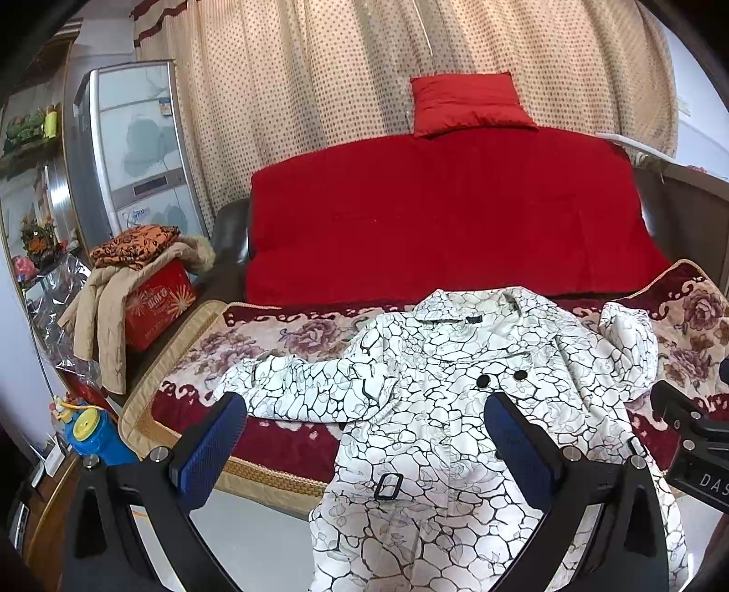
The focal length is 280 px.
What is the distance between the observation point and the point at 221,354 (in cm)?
66.8

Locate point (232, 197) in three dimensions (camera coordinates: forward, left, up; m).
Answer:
(1.197, 0.649, 0.571)

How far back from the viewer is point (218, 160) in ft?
3.58

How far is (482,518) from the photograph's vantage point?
0.22 metres

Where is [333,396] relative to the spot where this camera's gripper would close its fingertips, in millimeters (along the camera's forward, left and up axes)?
(252, 42, -83)

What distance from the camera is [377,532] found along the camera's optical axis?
0.23 m

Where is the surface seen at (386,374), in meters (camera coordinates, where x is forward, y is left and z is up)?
(0.391, -0.032, -0.087)

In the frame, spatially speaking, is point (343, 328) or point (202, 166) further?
point (202, 166)

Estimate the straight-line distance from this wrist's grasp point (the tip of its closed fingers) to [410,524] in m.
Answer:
0.22

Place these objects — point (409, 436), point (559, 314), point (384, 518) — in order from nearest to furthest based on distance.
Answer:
point (384, 518) < point (409, 436) < point (559, 314)

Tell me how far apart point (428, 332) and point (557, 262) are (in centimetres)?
42.6

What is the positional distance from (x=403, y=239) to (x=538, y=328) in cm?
44.7

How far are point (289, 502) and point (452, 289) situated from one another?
61.5cm

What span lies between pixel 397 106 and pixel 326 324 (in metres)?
0.88

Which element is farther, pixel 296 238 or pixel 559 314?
pixel 296 238

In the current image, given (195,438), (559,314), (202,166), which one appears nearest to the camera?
(195,438)

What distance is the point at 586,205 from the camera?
0.58 meters

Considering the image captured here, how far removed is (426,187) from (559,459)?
0.81m

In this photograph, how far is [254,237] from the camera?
0.95 m

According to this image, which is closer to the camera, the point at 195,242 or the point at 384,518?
the point at 384,518

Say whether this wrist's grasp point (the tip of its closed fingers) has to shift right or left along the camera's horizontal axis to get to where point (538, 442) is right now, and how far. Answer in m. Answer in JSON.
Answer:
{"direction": "right", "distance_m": 0.057}

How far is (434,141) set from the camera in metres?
0.73

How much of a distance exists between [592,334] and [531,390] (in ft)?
0.64

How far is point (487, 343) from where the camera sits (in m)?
0.46

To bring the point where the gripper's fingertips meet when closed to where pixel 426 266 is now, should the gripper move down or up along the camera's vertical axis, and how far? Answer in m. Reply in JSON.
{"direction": "up", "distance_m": 0.161}

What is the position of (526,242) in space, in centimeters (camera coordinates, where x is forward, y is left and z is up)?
(64.4, -43.7, 18.8)

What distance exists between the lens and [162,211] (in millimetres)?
998
